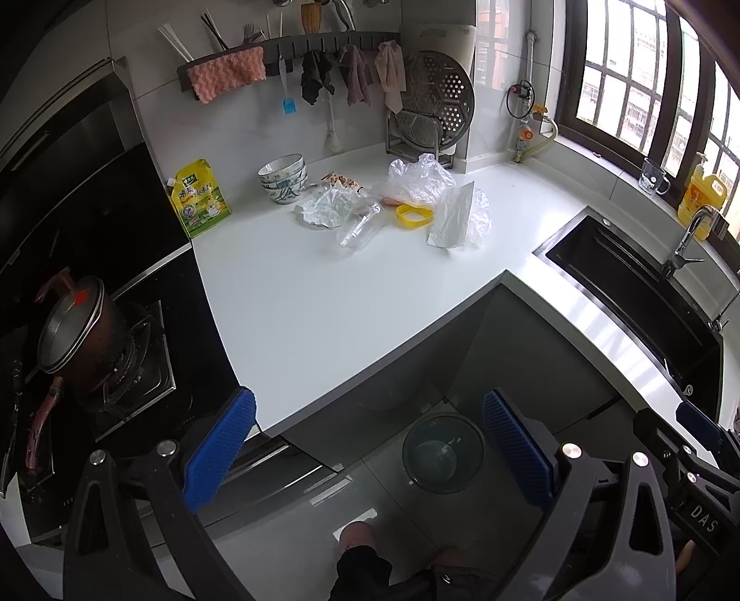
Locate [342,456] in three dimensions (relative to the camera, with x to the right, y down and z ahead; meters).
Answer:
(-0.081, 0.436, 0.763)

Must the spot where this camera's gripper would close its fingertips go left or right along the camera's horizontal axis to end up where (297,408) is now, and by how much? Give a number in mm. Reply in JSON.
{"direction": "left", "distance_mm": 94}

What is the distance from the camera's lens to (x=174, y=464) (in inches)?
2.22

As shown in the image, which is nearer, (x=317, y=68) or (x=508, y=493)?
(x=317, y=68)

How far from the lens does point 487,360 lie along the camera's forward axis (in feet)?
2.317

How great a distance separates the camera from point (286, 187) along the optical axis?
1.979 feet

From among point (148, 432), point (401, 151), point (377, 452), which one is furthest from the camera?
point (377, 452)

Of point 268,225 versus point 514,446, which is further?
point 268,225

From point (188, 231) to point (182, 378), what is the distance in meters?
0.413

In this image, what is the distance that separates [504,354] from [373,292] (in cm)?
38.5

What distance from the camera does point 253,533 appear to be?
2.568 feet

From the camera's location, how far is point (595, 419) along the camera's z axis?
1.416 feet

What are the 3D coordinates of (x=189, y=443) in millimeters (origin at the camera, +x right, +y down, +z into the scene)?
(-54, 40, 66)

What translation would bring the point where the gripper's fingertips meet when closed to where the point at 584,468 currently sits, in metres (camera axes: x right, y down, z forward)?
(0.060, 0.010, -0.078)

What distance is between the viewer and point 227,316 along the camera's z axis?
441 mm

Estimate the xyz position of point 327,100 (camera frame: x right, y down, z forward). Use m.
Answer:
(-0.118, -0.576, 0.617)

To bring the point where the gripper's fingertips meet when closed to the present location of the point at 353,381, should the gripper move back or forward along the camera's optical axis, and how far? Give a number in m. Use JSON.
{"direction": "forward", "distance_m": 0.250}

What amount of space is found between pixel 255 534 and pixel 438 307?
1.098 meters

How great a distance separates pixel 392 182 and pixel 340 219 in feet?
0.470

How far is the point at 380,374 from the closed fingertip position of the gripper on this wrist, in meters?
0.325

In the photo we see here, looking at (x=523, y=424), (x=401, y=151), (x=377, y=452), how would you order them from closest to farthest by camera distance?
(x=523, y=424) → (x=401, y=151) → (x=377, y=452)

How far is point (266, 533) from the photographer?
0.790 meters

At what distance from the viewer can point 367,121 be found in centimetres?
73.5

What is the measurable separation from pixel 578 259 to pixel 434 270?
0.614m

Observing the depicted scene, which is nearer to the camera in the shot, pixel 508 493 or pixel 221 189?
pixel 221 189

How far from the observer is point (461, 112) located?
566 millimetres

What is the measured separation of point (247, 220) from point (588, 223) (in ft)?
3.157
